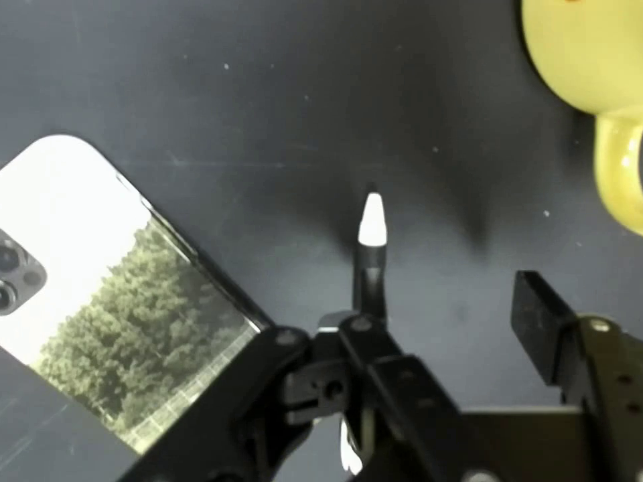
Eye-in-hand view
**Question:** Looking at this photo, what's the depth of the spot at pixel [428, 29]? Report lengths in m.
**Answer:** About 0.176 m.

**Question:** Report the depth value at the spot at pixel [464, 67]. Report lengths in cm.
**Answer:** About 18.1 cm.

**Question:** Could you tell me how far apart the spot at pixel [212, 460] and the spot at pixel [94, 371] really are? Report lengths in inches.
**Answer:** About 5.3 in.

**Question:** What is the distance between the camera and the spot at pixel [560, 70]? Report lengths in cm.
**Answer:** About 15.7 cm.

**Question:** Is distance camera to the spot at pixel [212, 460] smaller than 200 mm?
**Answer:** Yes.

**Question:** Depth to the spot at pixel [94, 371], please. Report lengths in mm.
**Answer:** About 196 mm.

